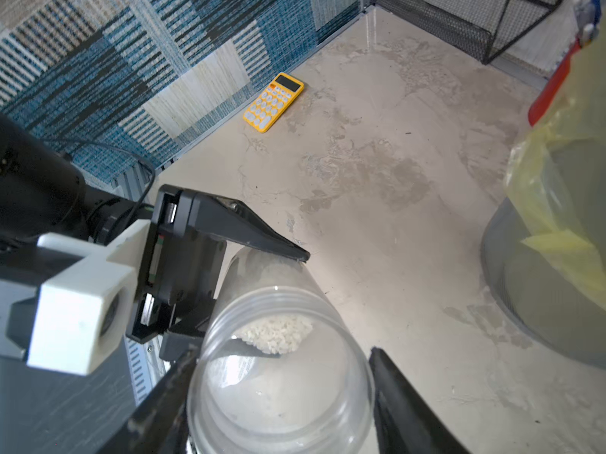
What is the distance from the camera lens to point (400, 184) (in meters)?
0.448

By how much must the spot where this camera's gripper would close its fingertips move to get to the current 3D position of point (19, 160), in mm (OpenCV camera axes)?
(-143, -83, 27)

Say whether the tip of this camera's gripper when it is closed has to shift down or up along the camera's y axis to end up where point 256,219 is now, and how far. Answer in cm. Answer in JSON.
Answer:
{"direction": "up", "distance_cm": 5.5}

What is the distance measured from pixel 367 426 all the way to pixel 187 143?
0.752 meters

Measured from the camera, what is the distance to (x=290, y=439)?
9.3 cm

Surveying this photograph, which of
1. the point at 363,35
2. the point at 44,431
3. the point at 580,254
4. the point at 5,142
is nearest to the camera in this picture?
the point at 5,142

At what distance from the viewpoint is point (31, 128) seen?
0.478 meters

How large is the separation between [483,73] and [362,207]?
0.319 meters

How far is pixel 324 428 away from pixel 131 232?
0.416ft

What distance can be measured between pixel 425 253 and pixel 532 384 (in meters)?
0.174

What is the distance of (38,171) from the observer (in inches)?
5.22

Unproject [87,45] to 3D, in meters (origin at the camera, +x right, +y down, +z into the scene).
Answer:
(-0.407, -0.319, 0.443)

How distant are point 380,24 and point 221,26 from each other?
1.186 feet

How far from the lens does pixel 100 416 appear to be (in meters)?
0.422

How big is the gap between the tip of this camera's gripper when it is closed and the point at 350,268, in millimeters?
331

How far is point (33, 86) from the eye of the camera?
17.29 inches

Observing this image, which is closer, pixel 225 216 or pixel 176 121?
pixel 225 216

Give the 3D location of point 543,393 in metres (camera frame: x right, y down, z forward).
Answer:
(0.270, 0.175, 0.315)

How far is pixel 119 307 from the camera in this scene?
0.319 feet

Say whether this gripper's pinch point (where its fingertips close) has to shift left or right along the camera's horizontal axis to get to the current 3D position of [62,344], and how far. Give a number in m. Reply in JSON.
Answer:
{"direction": "left", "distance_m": 0.075}

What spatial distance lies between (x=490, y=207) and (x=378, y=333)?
9.43 inches

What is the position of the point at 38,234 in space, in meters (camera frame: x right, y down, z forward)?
(-0.163, 0.004, 0.143)

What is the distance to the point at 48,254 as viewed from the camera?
0.094 metres

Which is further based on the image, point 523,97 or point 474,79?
point 474,79

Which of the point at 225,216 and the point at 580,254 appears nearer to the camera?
the point at 225,216

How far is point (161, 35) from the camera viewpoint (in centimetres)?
49.6

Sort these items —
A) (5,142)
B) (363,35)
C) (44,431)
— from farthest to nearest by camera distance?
1. (363,35)
2. (44,431)
3. (5,142)
